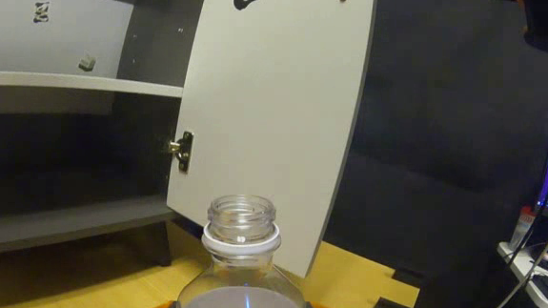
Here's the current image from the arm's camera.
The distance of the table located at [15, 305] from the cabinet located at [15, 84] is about 33.2cm.
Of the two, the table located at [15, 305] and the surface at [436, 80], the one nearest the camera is the table located at [15, 305].
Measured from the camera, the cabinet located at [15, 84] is 20.7cm away.
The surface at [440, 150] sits 96.8cm from the camera.
